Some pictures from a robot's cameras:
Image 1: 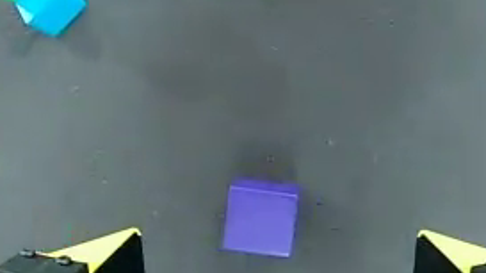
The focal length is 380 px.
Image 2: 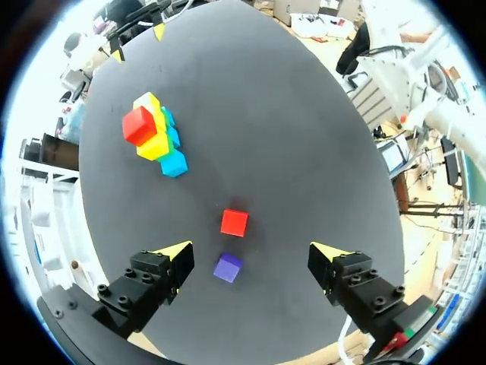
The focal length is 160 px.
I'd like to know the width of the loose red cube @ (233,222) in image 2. Around 33mm
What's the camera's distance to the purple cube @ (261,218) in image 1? Around 158mm
